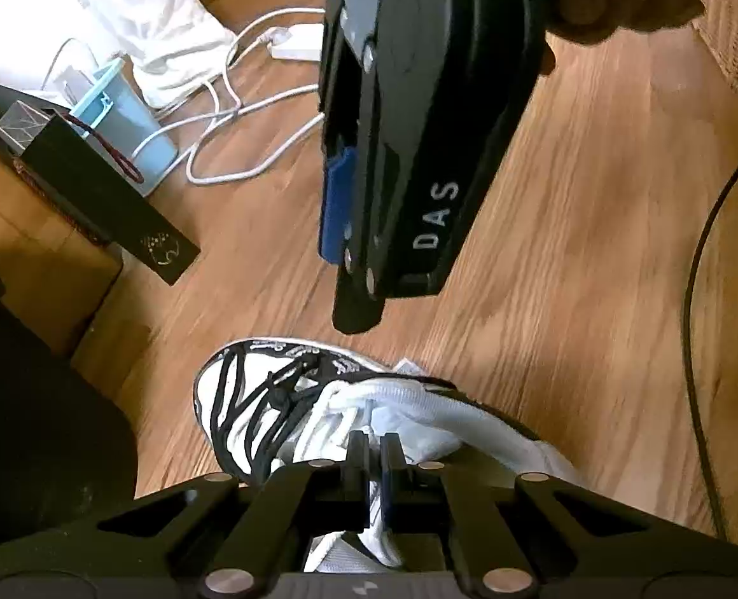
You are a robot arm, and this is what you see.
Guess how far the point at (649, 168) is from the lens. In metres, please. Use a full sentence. Looking through the camera, the point at (649, 168) is about 0.314 m away.
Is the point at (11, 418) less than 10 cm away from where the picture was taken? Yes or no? no
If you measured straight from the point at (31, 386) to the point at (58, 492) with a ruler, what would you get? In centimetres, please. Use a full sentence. The point at (58, 492) lies at a distance from the point at (31, 386) of about 8.0 cm.
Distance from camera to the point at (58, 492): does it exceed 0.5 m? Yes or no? no
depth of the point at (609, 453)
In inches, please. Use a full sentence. The range from the camera to the point at (609, 453) is 8.9 in.
